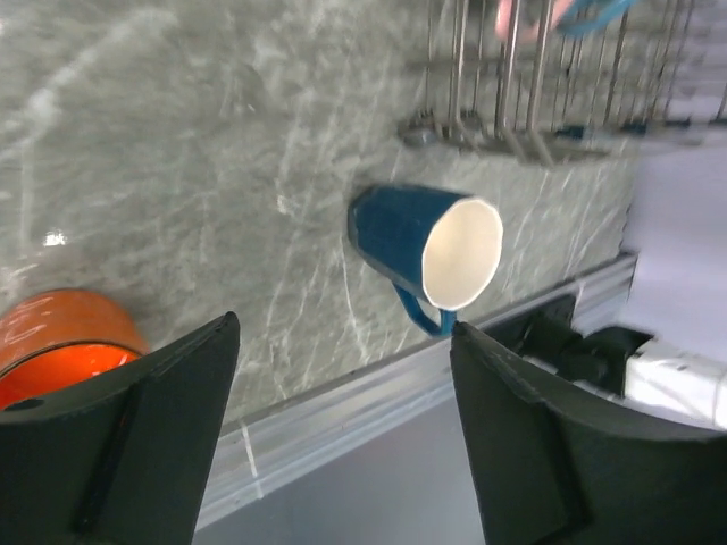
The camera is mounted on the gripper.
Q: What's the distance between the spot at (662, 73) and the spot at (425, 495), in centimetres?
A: 65.9 centimetres
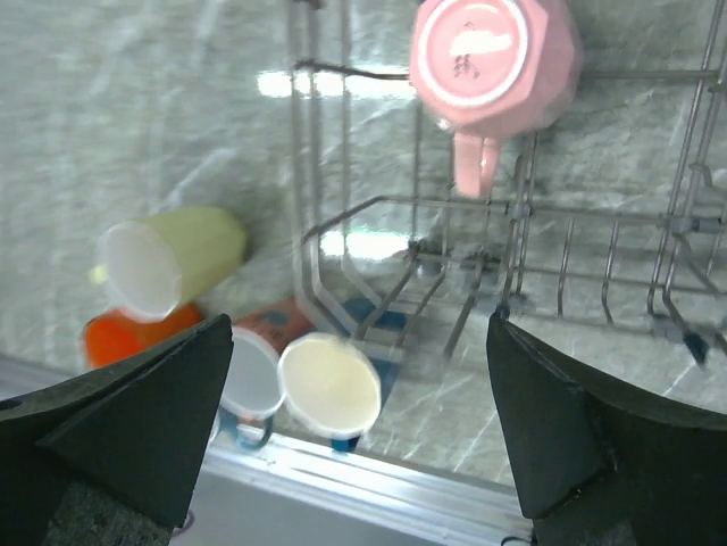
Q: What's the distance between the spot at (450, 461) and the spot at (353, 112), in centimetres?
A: 34.8 centimetres
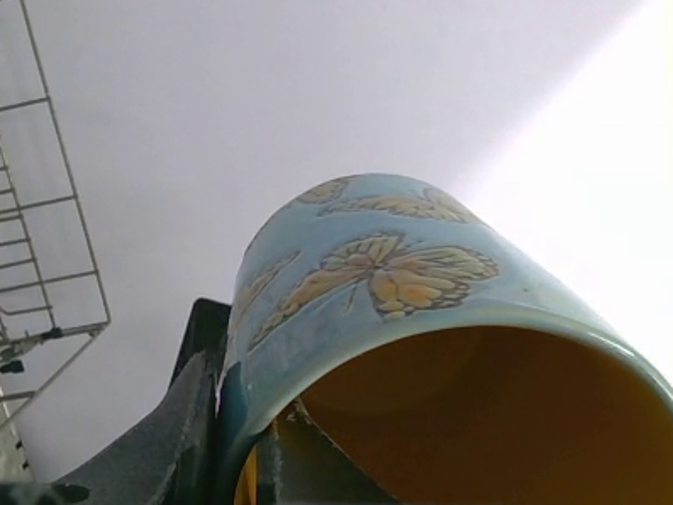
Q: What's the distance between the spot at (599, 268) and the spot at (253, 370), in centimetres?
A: 83.4 centimetres
